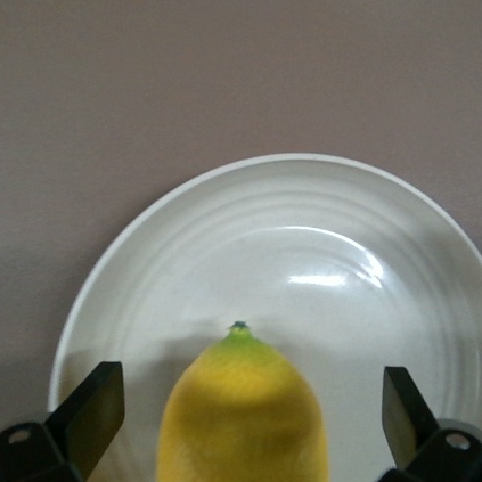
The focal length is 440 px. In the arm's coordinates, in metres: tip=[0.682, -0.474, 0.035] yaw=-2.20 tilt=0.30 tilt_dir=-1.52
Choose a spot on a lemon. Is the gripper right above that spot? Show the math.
Lemon: at (241, 421)
Spot straight below the gripper: (253, 387)
Offset right in the image ≈ -0.007 m
Offset up in the image ≈ -0.005 m
Image right, in the arm's axes = (cos(yaw), sin(yaw)) = (cos(-2.20), sin(-2.20)) = (-0.589, -0.808)
Image up, in the arm's axes = (-sin(yaw), cos(yaw)) = (0.808, -0.589)
Move = offset right * image right + offset up * image up = -0.007 * (-0.589, -0.808) + (-0.005) * (0.808, -0.589) = (0.000, 0.009) m
Target = tip + move = (0.682, -0.474) + (0.000, 0.009) = (0.682, -0.465) m
Length of the move = sqrt(0.000^2 + 0.009^2) = 0.009 m
Lined up (within 0.02 m)? 0.009 < 0.02, so yes
